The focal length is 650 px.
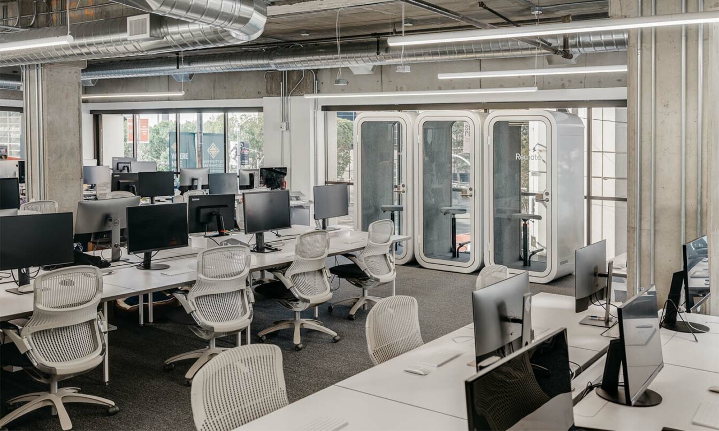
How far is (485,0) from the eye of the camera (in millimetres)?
7875

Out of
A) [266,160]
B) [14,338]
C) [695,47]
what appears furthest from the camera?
[266,160]

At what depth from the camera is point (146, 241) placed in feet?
18.3

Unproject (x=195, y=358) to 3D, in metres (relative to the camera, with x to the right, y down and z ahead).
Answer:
(-1.37, 1.19, 5.48)

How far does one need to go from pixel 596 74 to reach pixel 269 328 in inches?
246

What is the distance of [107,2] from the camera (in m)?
8.66

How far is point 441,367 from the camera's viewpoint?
3359mm

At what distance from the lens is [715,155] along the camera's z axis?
4.84m

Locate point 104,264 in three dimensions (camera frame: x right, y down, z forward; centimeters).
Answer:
(-223, 43, 572)

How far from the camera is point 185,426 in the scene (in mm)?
4230

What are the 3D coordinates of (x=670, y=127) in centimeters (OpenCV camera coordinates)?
(233, -66, 490)

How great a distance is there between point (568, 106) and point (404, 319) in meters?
7.14

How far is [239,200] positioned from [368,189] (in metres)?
2.00

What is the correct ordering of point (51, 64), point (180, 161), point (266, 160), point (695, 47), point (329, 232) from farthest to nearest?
point (180, 161), point (266, 160), point (51, 64), point (329, 232), point (695, 47)

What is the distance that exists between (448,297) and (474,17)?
3.90 meters

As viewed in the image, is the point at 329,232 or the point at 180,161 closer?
the point at 329,232

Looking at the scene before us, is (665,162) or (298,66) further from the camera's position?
(298,66)

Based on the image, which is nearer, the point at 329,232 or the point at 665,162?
the point at 665,162

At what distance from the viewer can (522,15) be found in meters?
8.80

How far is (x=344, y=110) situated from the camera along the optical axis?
1240cm

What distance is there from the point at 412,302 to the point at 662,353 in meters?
1.39

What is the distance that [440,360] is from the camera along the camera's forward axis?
11.3ft

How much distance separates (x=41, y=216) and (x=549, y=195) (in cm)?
620
